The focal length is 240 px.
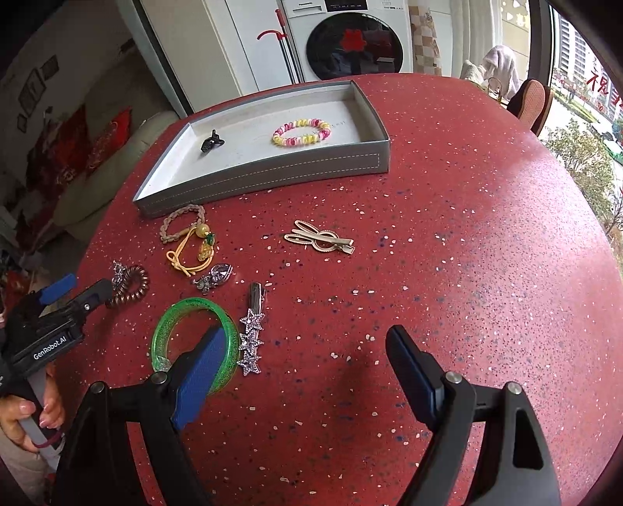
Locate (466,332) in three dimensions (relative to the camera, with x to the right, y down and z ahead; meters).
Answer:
(0.104, 0.043, 0.125)

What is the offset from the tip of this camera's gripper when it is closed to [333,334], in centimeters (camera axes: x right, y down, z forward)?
(1.7, 0.7, 1.7)

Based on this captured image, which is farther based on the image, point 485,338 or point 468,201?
point 468,201

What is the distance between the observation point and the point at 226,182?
21.9 cm

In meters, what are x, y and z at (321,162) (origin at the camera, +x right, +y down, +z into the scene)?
(0.014, -0.092, 0.201)

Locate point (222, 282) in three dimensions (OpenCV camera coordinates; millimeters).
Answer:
(-64, 13, 180)

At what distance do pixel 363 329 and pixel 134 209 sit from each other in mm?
362

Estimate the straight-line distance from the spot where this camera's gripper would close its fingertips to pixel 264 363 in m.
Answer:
0.042

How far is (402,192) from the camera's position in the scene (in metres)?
0.193

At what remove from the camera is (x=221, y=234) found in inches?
8.43

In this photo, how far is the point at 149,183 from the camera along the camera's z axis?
26.0cm

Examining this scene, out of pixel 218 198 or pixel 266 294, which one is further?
pixel 218 198

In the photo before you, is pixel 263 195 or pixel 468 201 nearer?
pixel 468 201

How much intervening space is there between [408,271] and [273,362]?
110 mm

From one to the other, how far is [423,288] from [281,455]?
14.2cm

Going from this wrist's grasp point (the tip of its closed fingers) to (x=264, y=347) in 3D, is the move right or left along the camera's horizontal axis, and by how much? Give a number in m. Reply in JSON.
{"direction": "left", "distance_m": 0.028}

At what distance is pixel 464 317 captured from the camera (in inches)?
5.12

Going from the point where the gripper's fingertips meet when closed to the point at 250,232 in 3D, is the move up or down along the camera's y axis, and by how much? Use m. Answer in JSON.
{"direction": "up", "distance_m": 0.066}

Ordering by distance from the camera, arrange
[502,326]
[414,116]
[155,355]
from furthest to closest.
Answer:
1. [414,116]
2. [155,355]
3. [502,326]

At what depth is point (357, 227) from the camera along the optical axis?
184mm

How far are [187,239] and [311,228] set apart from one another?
127 millimetres

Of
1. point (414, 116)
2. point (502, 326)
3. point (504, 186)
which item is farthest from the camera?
point (414, 116)

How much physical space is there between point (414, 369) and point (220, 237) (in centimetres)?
19.1

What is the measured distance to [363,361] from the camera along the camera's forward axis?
5.26 inches

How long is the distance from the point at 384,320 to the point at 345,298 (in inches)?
1.20

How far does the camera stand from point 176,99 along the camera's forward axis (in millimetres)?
837

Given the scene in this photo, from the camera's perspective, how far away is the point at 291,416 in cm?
12.5
